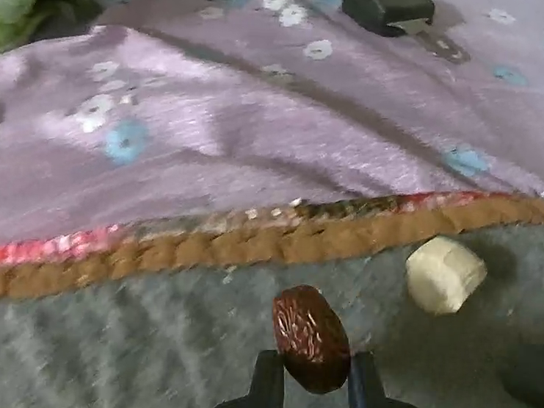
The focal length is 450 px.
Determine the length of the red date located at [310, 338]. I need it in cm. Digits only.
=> 3.1
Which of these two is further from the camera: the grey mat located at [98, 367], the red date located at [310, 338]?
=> grey mat
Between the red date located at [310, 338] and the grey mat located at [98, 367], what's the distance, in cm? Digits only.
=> 7.8
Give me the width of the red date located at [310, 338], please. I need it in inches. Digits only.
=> 0.7
